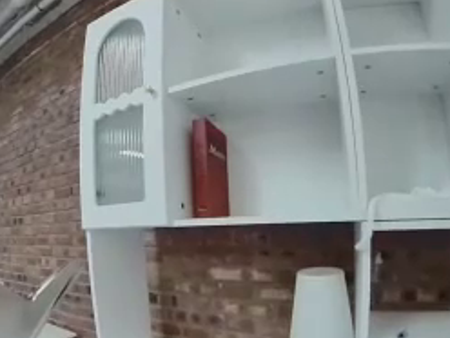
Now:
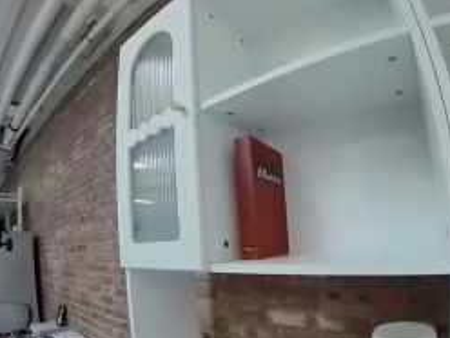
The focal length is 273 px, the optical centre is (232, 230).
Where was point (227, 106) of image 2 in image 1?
[189, 93]
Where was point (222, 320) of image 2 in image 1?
[168, 281]
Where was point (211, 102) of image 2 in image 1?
[177, 88]
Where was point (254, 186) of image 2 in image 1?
[207, 159]
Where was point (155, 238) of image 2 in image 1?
[119, 201]
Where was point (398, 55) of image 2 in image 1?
[324, 70]
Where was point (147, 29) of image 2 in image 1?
[118, 15]
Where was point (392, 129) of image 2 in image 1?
[316, 123]
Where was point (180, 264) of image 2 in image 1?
[145, 221]
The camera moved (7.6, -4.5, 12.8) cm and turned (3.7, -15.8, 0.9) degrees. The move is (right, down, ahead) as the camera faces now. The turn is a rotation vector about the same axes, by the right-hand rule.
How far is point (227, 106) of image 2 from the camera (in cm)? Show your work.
In image 1: (189, 93)
Lens distortion: too large to triangulate
Estimated depth ≈ 50.8 cm
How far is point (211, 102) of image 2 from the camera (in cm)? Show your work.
In image 1: (177, 88)
Lens distortion: too large to triangulate
Estimated depth ≈ 49.7 cm
